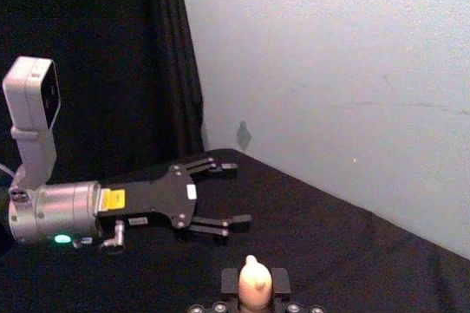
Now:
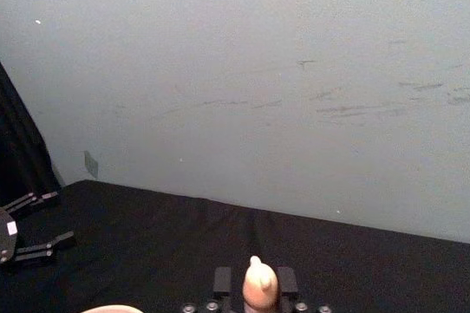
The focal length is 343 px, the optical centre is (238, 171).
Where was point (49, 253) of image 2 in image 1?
[225, 233]
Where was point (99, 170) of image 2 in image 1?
[250, 143]
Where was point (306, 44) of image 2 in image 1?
out of view
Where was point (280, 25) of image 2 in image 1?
out of view
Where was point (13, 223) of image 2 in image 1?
[193, 186]
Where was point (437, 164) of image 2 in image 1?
out of view
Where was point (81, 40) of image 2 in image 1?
[281, 5]
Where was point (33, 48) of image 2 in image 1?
[224, 6]
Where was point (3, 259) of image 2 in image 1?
[181, 224]
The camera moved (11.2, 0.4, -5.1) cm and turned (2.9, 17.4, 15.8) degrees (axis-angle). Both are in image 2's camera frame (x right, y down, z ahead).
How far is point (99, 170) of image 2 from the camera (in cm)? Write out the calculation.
Same point in image 1: (250, 143)
Lens distortion: small
Corrected for the turn = (250, 143) rotated by (-2.9, -17.4, -15.8) degrees = (139, 172)
Shift in x = 139 - 99 = 40 px
Pixels from centre = 139 - 238 = -99 px
Depth = (focal length · move right - pixels from centre · move ahead) / shift = (343 · 11.2 - (-99) · (-5.1)) / 40 = (3841.6 - 504.9) / 40 = 3336.7 / 40 = 83.4 cm
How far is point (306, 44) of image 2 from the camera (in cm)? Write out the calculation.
Same point in image 1: out of view, so can't triangulate
Estimated depth ≈ 38.6 cm
